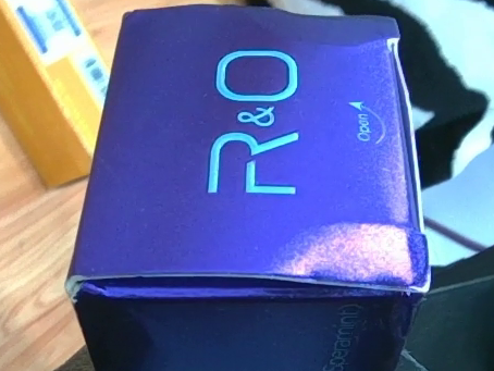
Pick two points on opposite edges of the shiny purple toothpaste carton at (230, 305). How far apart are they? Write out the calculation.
Physical size: about 4.1 cm
Endpoints: (69, 292), (410, 321)
Size in pixels = sqrt((410 - 69)^2 + (321 - 292)^2) = 342 px
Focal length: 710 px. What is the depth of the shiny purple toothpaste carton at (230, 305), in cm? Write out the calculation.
Distance from the camera = focal length * physical size / size in pixels = 710 * 4.1 / 342 = 8.5 cm
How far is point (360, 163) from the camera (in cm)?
9.1
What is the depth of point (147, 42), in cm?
10.3
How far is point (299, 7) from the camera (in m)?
0.534
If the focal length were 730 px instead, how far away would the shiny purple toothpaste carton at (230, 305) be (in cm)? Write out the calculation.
Distance from the camera = focal length * physical size / size in pixels = 730 * 4.1 / 342 = 8.8 cm
